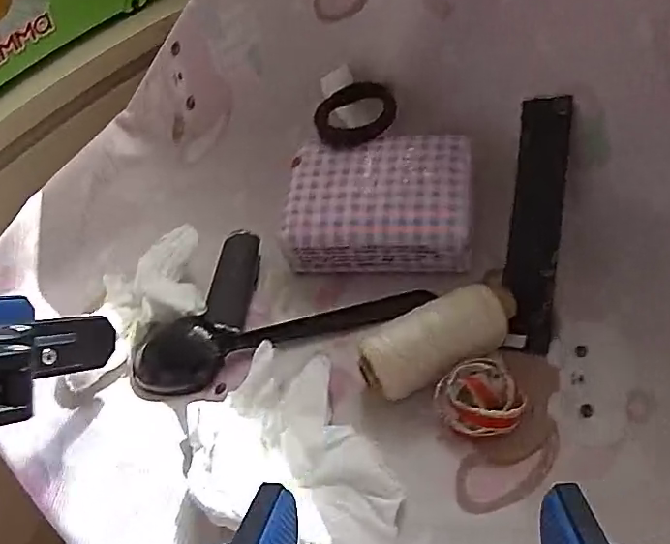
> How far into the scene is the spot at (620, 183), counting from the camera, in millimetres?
203 millimetres
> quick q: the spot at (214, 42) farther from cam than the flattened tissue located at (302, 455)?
Yes
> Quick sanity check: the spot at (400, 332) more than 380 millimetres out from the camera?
No
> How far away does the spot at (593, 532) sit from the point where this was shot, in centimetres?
8.8 centimetres
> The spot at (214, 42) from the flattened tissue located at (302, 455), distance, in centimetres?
20.6 centimetres
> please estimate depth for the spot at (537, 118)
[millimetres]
216 millimetres
